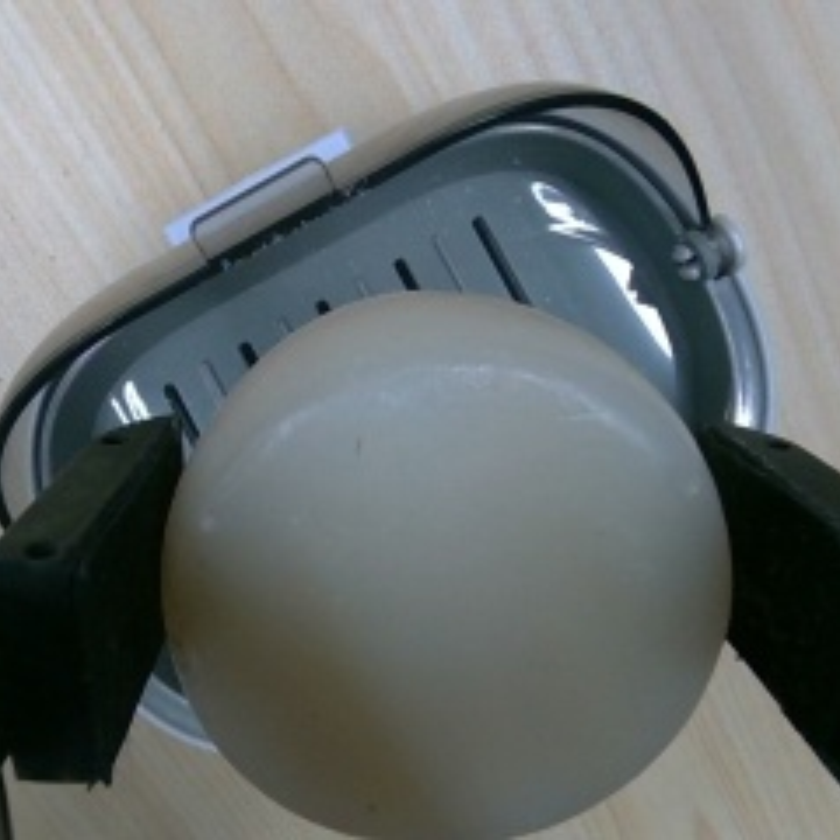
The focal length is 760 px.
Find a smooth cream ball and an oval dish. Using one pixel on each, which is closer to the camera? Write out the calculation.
Smooth cream ball: pixel (449, 565), depth ≈ 7.3 cm
Oval dish: pixel (607, 229), depth ≈ 13.7 cm
Compare the depths: 7.3 < 13.7
Closer: smooth cream ball
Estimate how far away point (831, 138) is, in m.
0.17
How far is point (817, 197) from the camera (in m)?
0.17
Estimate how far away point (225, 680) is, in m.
0.08
